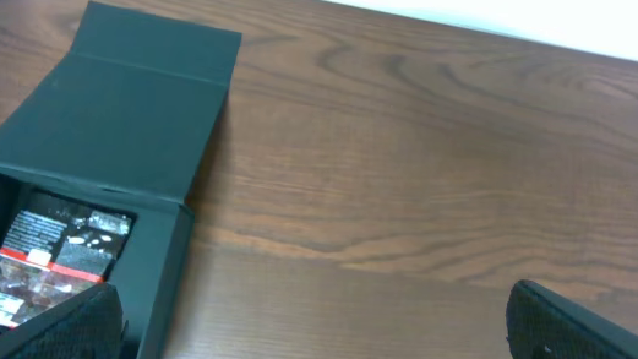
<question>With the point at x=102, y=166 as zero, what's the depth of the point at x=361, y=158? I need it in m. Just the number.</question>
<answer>0.111</answer>
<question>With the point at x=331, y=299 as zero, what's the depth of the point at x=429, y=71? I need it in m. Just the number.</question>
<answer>0.087</answer>
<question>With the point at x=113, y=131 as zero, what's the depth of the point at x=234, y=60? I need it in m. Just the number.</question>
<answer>0.088</answer>
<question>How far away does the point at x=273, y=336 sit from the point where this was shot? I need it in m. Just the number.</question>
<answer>0.440</answer>
